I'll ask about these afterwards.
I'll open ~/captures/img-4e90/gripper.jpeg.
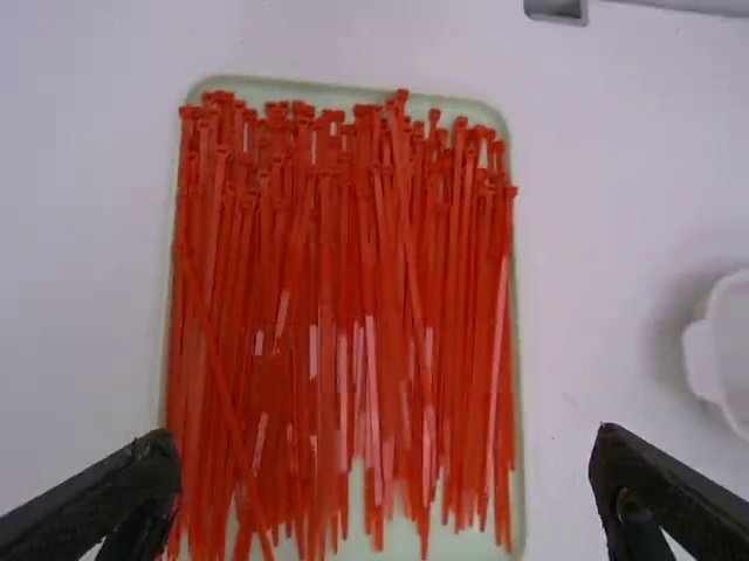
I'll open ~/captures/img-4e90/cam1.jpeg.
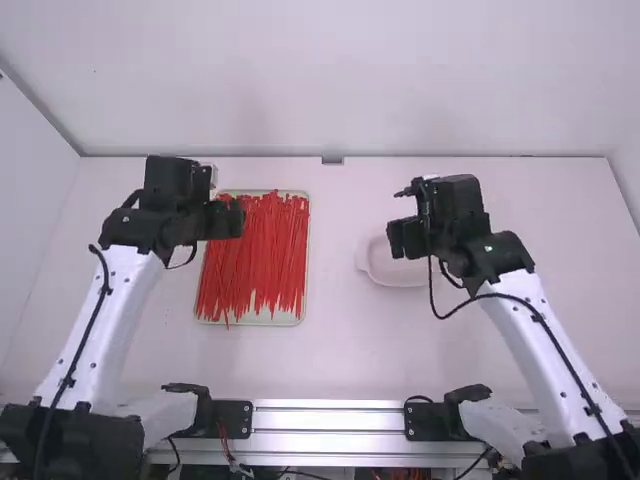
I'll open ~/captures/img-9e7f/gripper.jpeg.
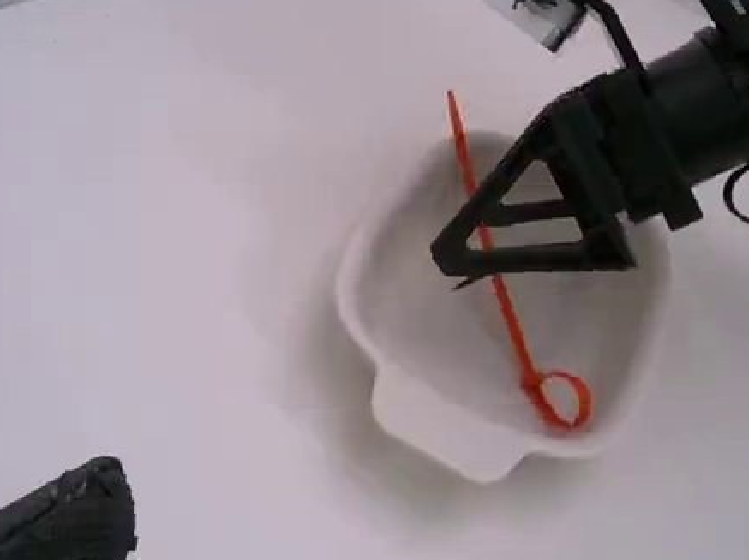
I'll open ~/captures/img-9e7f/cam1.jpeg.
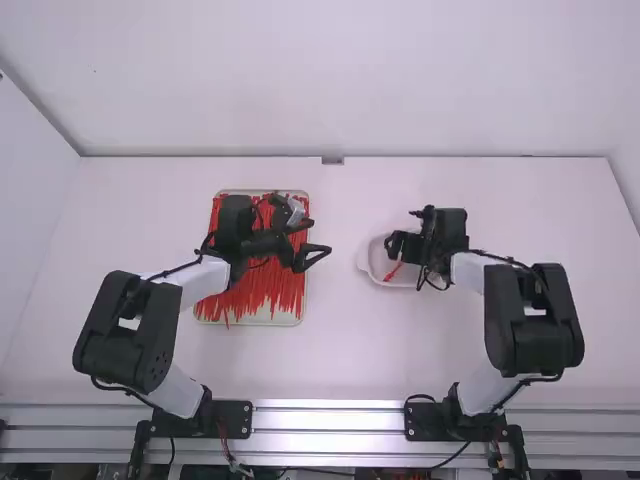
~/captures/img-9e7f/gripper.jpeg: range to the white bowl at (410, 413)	245 millimetres
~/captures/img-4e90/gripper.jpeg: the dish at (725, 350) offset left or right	right 300 millimetres
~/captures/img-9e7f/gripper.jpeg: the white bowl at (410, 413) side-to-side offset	left 18 millimetres
